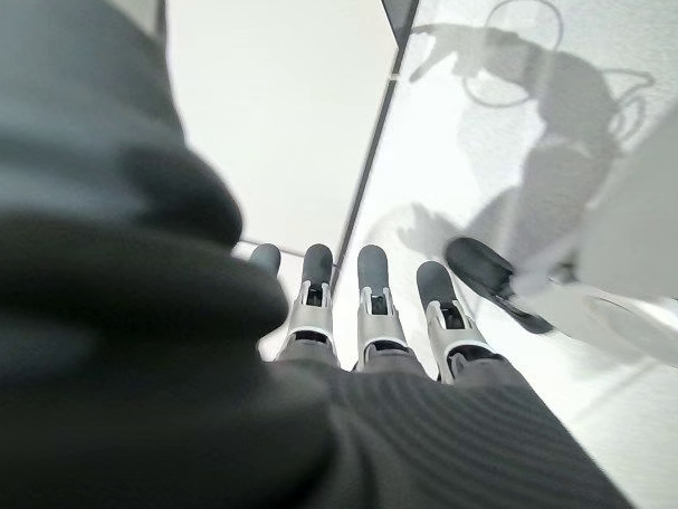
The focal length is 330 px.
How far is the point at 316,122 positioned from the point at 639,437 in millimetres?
545

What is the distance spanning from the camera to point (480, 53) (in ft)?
1.71

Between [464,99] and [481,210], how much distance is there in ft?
0.57

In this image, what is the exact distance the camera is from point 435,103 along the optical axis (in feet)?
1.74

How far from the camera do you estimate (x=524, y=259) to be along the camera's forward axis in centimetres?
47.1

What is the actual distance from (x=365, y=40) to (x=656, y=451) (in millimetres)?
624

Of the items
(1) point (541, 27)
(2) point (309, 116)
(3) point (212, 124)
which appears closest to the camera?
(3) point (212, 124)

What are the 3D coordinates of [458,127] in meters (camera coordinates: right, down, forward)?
(0.180, -0.192, 0.517)

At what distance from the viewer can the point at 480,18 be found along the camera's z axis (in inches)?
20.88

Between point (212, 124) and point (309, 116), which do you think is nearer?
point (212, 124)

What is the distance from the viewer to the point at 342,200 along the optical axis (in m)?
0.48

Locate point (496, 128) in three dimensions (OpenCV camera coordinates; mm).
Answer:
(228, -183, 501)

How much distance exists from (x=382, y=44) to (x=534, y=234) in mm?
343

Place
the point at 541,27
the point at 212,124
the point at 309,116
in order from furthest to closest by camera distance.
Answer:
the point at 541,27, the point at 309,116, the point at 212,124

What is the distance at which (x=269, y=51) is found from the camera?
0.974 ft

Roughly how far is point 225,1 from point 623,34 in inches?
21.25

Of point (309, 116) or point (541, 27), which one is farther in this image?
point (541, 27)

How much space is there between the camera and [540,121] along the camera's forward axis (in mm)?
487

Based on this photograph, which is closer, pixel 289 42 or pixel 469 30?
pixel 289 42

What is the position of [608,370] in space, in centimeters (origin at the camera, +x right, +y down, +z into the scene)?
(33.5, 14.5, 43.6)

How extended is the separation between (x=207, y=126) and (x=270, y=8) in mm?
129

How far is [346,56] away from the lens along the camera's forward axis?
16.12 inches

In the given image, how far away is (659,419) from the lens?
1.360 feet
